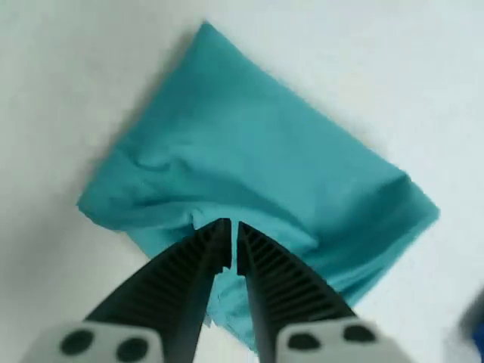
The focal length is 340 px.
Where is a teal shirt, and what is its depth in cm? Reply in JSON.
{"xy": [249, 167], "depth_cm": 21.4}
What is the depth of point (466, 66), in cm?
21.8
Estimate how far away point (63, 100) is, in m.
0.203
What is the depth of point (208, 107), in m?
0.207
